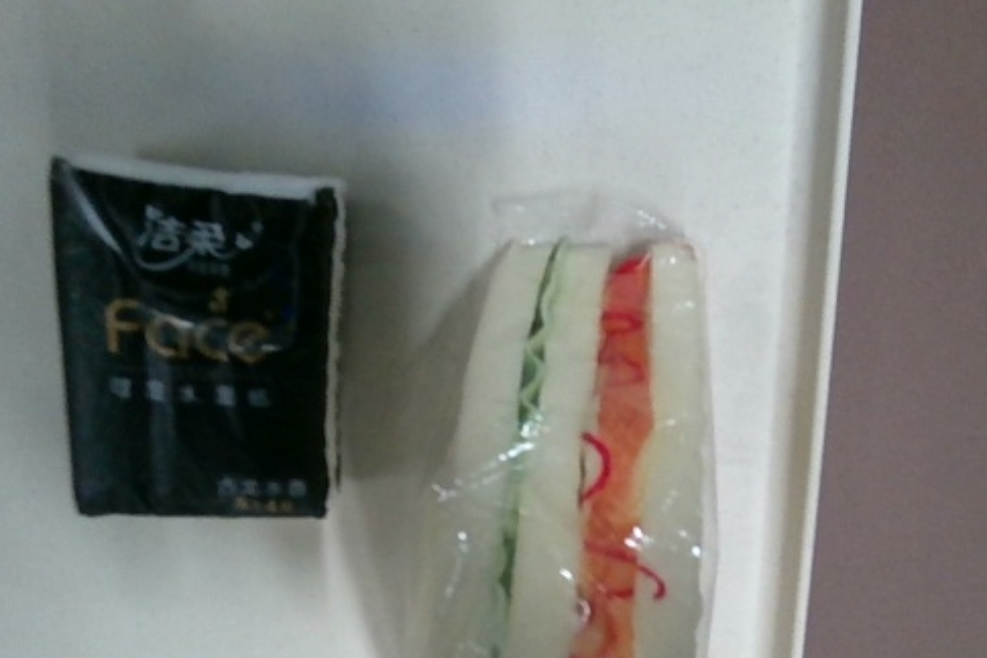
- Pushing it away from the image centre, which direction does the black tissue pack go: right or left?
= left
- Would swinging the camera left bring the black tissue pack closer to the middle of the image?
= yes
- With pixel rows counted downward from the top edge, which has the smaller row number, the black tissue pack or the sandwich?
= the black tissue pack
